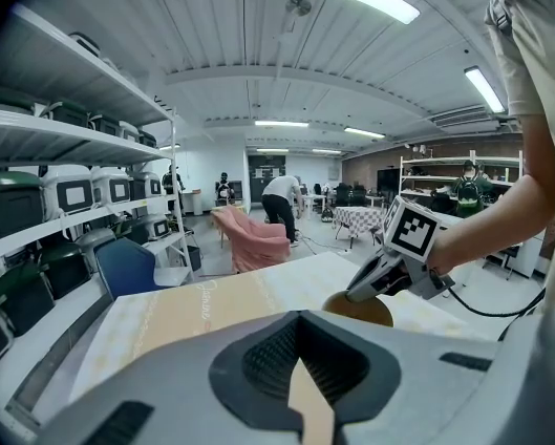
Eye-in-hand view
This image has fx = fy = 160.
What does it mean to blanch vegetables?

Boil them briefly, then cool them in ice water.

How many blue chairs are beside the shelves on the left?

Just one

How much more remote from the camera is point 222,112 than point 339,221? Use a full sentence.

The additional distance from the camera to point 222,112, beyond point 339,221, is 0.53 meters.

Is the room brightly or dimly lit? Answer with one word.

Brightly

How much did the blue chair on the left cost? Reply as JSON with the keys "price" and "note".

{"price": null, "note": "The photo doesn't show what the chair cost."}

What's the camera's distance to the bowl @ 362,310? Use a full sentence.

In this image, the depth of the bowl @ 362,310 is roughly 0.23 meters.

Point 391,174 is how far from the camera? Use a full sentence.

The distance from the camera to point 391,174 is 4.20 meters.

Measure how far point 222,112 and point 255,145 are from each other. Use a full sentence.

Point 255,145 lies at a distance from point 222,112 of about 1.88 meters.

